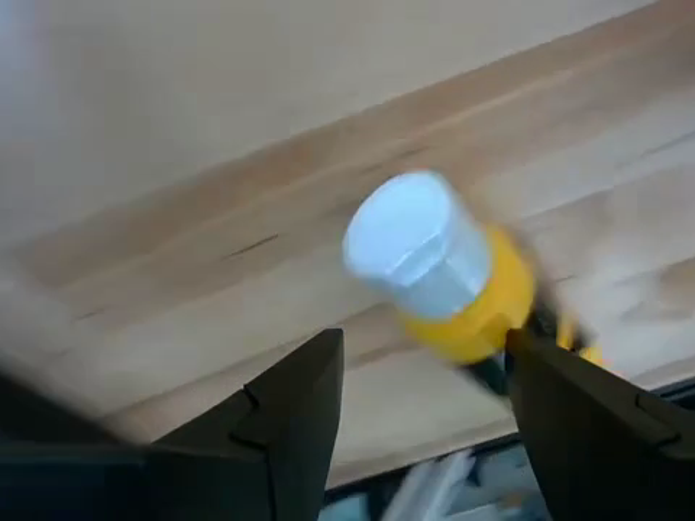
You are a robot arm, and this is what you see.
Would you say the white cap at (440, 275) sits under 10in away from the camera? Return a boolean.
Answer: true
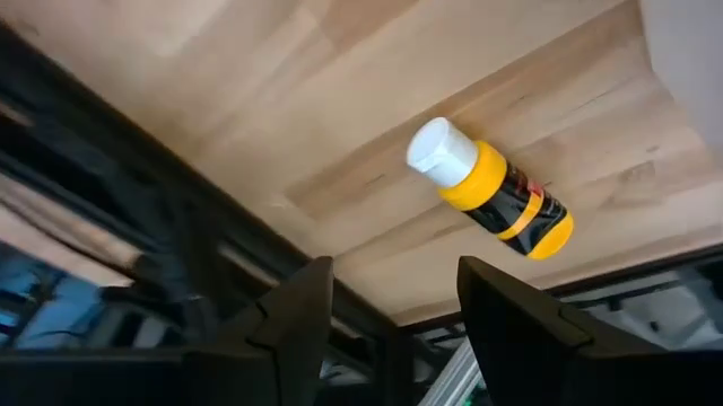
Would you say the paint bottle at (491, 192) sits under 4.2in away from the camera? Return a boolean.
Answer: false
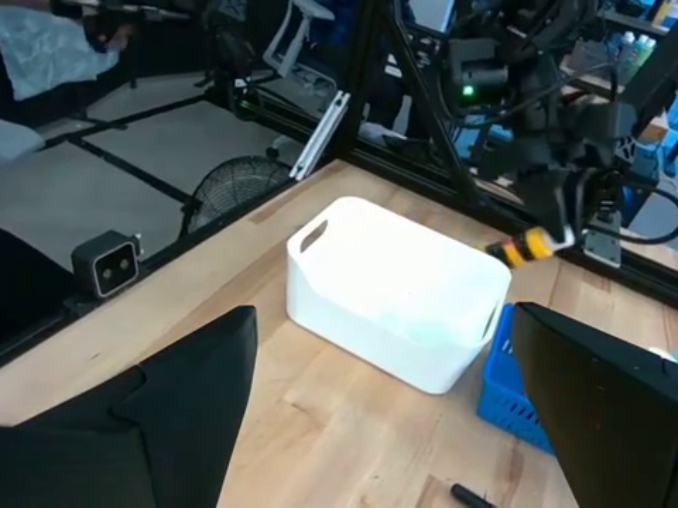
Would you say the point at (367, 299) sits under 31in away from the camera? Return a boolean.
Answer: true
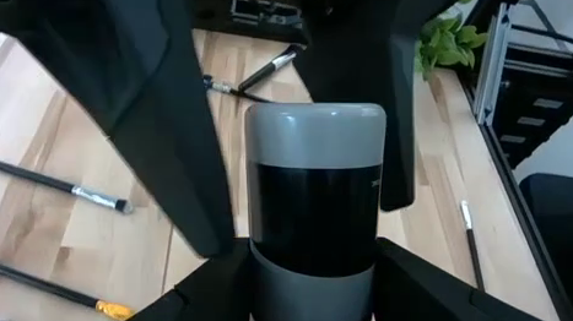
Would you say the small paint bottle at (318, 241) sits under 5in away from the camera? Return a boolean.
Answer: true
